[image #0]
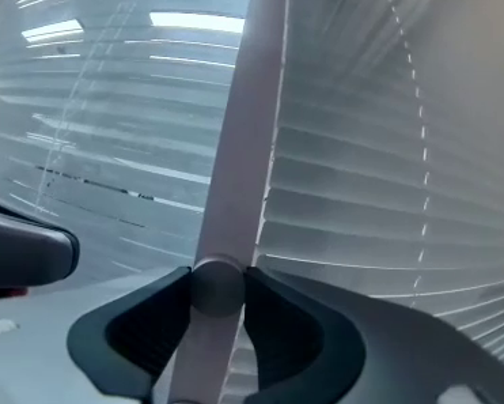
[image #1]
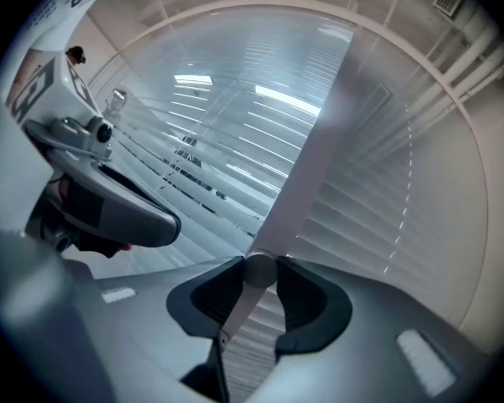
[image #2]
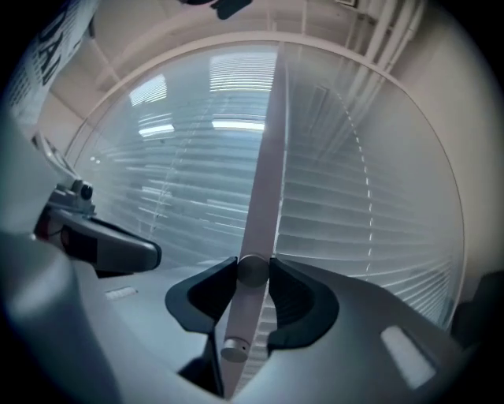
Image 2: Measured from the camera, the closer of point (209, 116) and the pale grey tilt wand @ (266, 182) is the pale grey tilt wand @ (266, 182).
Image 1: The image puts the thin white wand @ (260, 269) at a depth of 10.1 cm.
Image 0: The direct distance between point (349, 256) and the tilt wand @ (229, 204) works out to 10.6 cm.
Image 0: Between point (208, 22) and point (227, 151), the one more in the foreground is point (227, 151).
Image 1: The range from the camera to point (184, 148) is 16.8 cm.
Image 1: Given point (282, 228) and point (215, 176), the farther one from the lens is point (215, 176).
